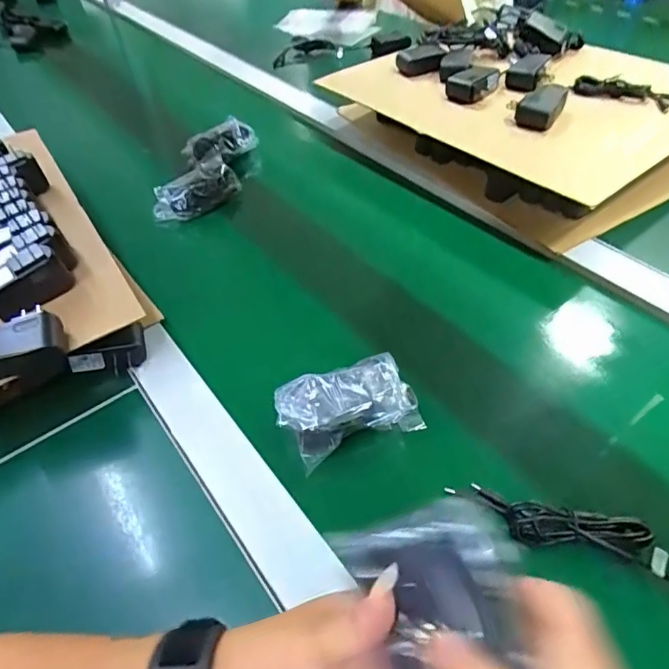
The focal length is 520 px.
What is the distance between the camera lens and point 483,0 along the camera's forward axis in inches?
37.96

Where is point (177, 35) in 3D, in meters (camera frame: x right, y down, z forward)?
(-0.407, -0.774, 1.356)

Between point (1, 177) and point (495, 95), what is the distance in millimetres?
630

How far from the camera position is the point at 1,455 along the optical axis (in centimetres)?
46.9

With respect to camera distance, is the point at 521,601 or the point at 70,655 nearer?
the point at 521,601

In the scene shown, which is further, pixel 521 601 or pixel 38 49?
pixel 38 49

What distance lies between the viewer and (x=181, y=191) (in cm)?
69.3

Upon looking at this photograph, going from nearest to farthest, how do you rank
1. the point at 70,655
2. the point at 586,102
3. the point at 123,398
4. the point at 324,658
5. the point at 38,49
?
the point at 324,658
the point at 70,655
the point at 123,398
the point at 586,102
the point at 38,49

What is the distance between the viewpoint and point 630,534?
0.372 metres

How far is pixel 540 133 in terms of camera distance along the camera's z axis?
0.642m

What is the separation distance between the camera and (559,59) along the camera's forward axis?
2.519ft

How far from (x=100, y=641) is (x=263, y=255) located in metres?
0.577

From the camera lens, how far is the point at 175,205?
708mm

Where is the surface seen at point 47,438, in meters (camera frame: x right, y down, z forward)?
(-0.265, 0.096, 0.485)

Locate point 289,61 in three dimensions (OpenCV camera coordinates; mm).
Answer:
(-89, -542, 1038)

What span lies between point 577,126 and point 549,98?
0.048m

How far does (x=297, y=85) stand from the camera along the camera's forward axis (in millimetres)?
1100

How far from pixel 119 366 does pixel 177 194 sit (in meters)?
0.285

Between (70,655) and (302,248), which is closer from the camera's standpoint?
(70,655)

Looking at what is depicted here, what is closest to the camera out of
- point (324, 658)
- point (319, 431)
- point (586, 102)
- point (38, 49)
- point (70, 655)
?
point (324, 658)

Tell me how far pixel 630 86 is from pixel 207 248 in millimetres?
620

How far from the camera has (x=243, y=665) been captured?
10.07 inches

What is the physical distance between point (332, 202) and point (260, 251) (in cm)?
18.8
